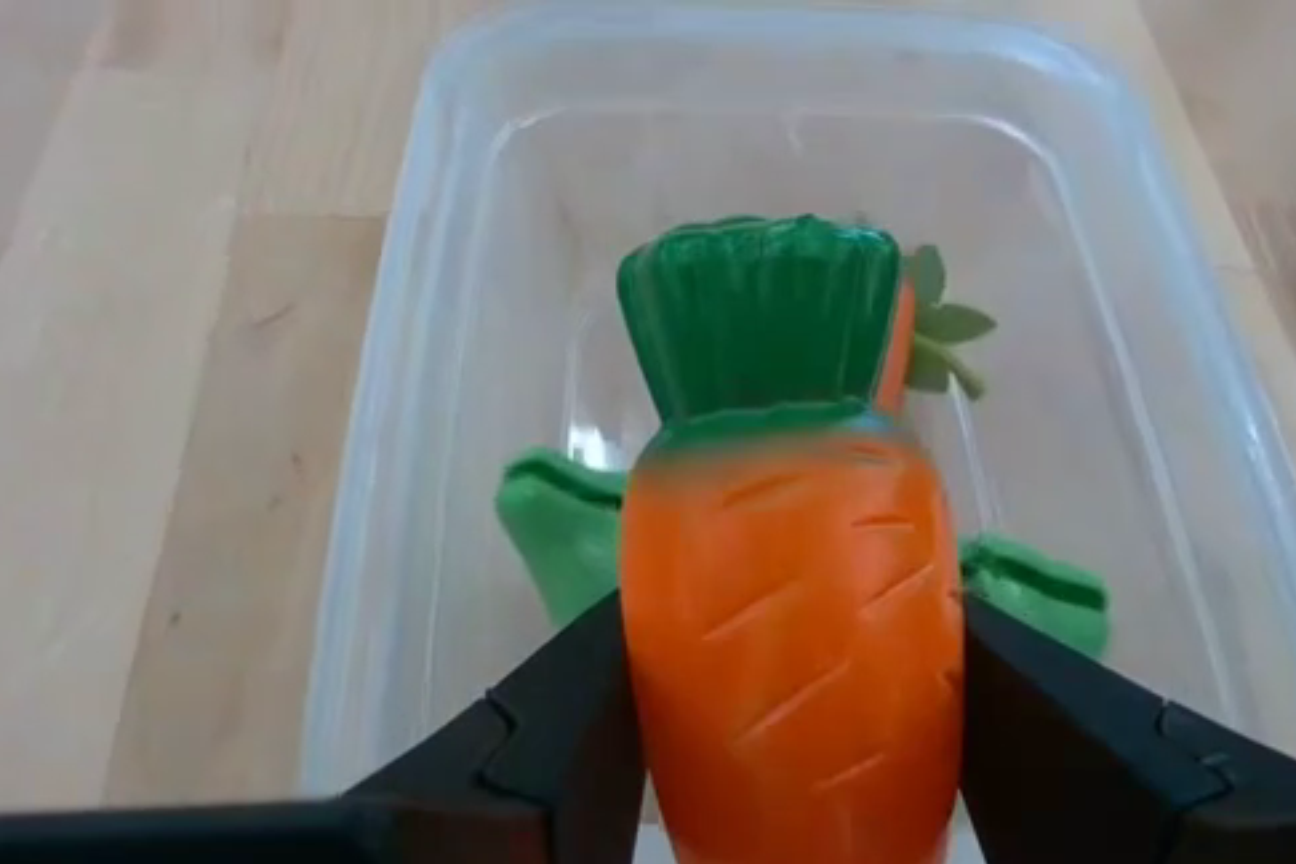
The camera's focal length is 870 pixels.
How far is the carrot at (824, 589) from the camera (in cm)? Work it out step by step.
Real size: about 3.5 cm
Opposite edges: (622, 591), (958, 588)
Size in pixels = sqrt((958 - 622)^2 + (591 - 588)^2) = 336 px
Depth = focal length * real size / size in pixels = 870 * 3.5 / 336 = 9.1 cm
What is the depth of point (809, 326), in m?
0.09
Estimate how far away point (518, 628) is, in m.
0.15
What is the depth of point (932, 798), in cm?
8.7
